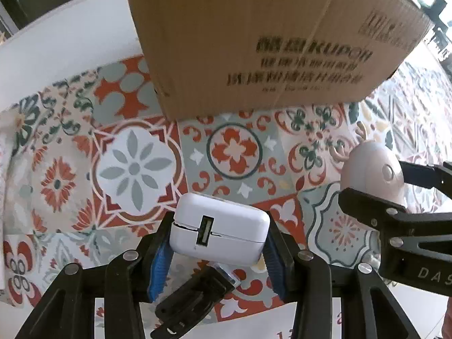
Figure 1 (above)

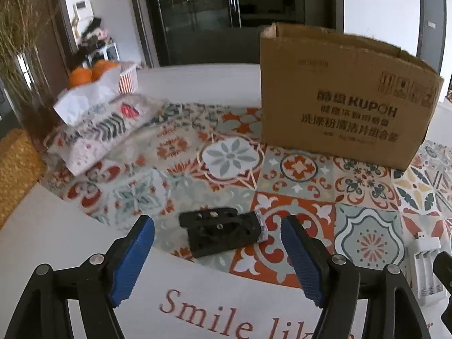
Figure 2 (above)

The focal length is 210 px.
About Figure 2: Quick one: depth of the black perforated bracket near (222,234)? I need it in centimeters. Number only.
16.6
